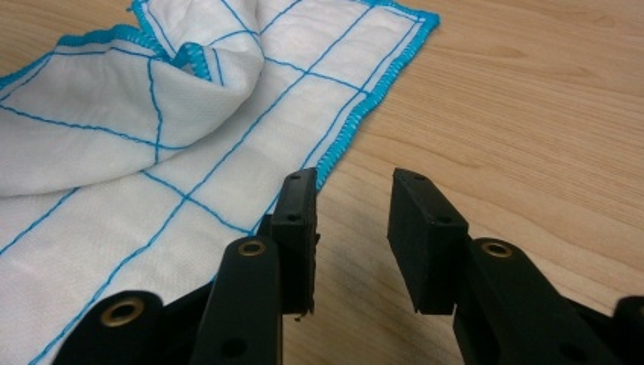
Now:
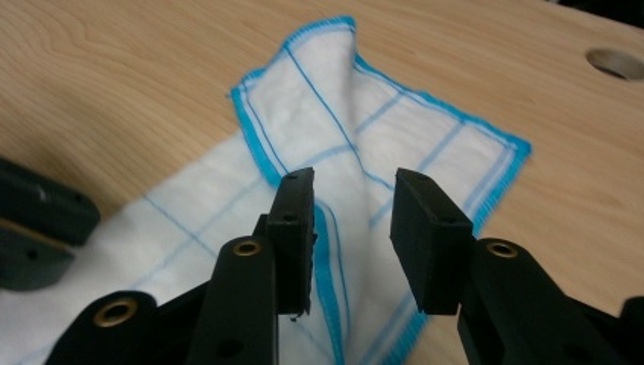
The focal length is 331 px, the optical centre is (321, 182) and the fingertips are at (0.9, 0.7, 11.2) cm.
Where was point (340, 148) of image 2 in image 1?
[236, 32]
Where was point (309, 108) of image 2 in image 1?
[201, 1]
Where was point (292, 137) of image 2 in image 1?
[187, 30]
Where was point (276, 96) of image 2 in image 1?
out of view
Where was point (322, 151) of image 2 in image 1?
[217, 38]
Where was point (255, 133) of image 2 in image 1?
[155, 35]
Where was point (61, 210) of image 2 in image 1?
out of view
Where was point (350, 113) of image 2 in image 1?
[253, 9]
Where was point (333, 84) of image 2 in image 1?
out of view
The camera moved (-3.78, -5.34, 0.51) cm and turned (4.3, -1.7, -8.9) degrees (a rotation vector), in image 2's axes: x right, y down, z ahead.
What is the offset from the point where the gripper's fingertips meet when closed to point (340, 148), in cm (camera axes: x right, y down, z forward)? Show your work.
In image 1: (236, 32)
Lens distortion: small
Corrected for the turn = (236, 32) rotated by (-4.3, 1.7, 8.9) degrees = (270, 52)
Shift in y = 52 - 148 = -96 px
Pixels from centre = 52 - 182 = -130 px
Depth = (focal length * move down - pixels from centre * move ahead) / shift = (331 * (-5.34) - (-130) * 0.51) / (-96) = (-1767.54 - (-66.3)) / (-96) = -1701.24 / (-96) = 17.7 cm
Right of the camera = (x - centre x) * depth / focal length = (340 - 321) * 17.7 / 331 = 1.0 cm
Down from the camera = (y - centre y) * depth / focal length = (148 - 182) * 17.7 / 331 = -1.8 cm
From the fingertips = (right, down, depth) - fingertips = (1.0, -1.8, 17.7) - (0.9, 0.7, 11.2) = (0.1, -2.5, 6.5) cm
Between the fingers? no
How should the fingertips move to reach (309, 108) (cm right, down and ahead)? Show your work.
In image 1: (201, 1)
Lens distortion: small
Corrected for the turn = (201, 1) rotated by (-4.3, 1.7, 8.9) degrees = (242, 19)
Shift in y = 19 - 108 = -89 px
Pixels from centre = 19 - 182 = -163 px
Depth = (focal length * move down - pixels from centre * move ahead) / shift = (331 * (-5.34) - (-163) * 0.51) / (-89) = (-1767.54 - (-83.13)) / (-89) = -1684.41 / (-89) = 18.9 cm
Right of the camera = (x - centre x) * depth / focal length = (309 - 321) * 18.9 / 331 = -0.7 cm
Down from the camera = (y - centre y) * depth / focal length = (108 - 182) * 18.9 / 331 = -4.2 cm
From the fingertips = (right, down, depth) - fingertips = (-0.7, -4.2, 18.9) - (0.9, 0.7, 11.2) = (-1.6, -4.9, 7.7) cm
Between the fingers? no
